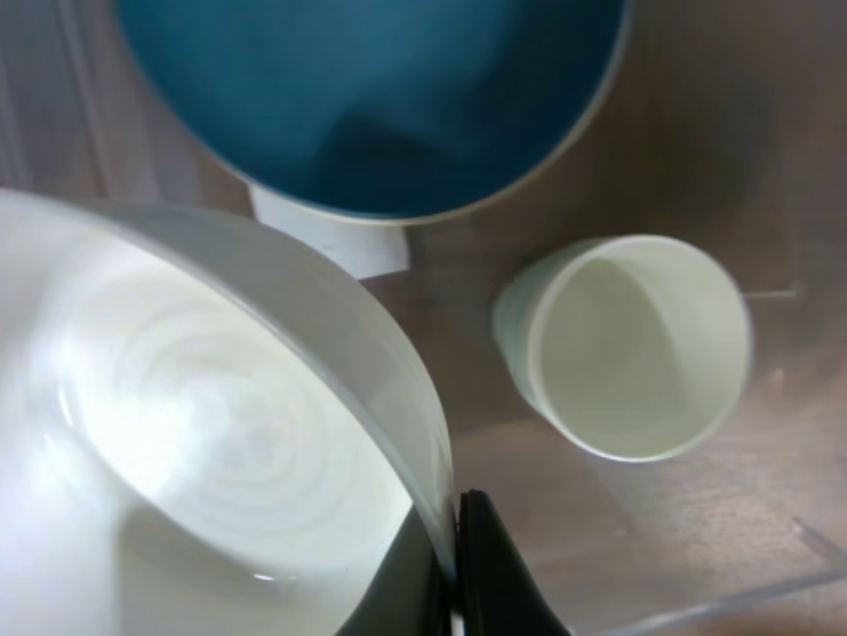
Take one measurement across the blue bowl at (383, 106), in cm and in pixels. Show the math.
True size: about 17.1 cm
Edges: (173, 111), (586, 111)
Size in the image = 586 - 173 = 413 px
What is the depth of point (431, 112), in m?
0.28
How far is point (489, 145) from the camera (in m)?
0.27
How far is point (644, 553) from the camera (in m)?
0.34
